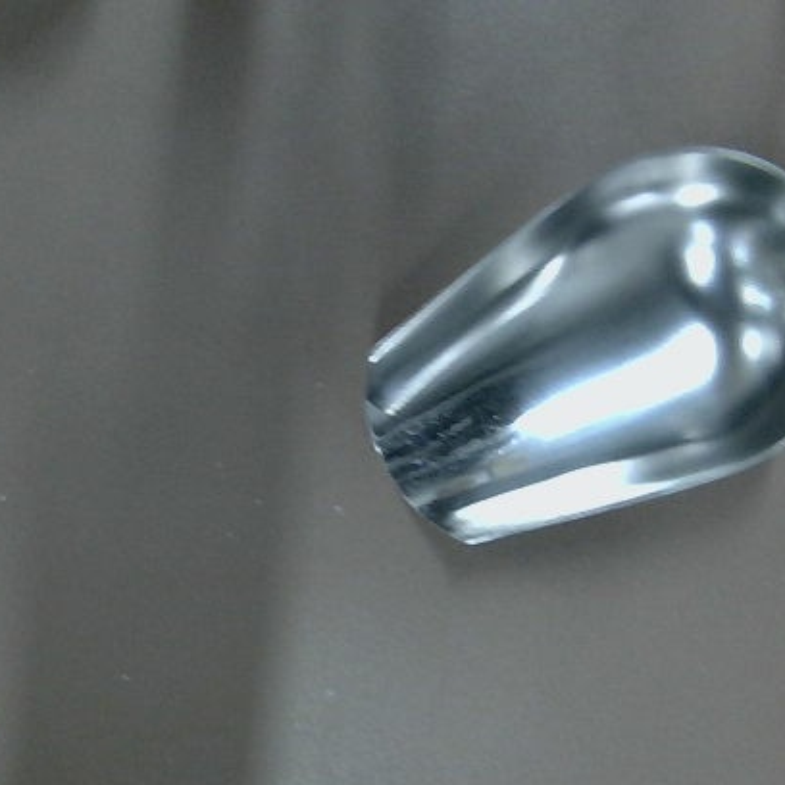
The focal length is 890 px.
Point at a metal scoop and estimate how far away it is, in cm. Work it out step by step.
Location: (658, 331)
Opposite edges: (647, 159), (732, 473)
Apparent span = √((732 - 647)² + (473 - 159)²) = 325 px
Real span ≈ 9.6 cm
Depth = focal length · real span / apparent span = 890 · 9.6 / 325 = 26.3 cm
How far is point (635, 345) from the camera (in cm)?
27.9
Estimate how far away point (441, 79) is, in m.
0.30
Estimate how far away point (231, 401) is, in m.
0.30
